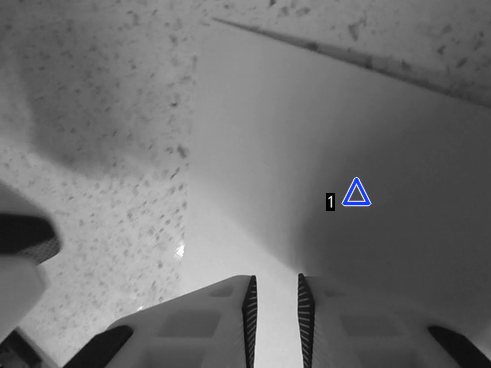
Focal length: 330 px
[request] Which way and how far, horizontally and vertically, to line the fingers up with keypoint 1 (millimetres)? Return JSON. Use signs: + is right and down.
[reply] {"right_mm": 20, "down_mm": -29}
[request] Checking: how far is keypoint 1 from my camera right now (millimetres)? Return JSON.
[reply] {"result_mm": 86}
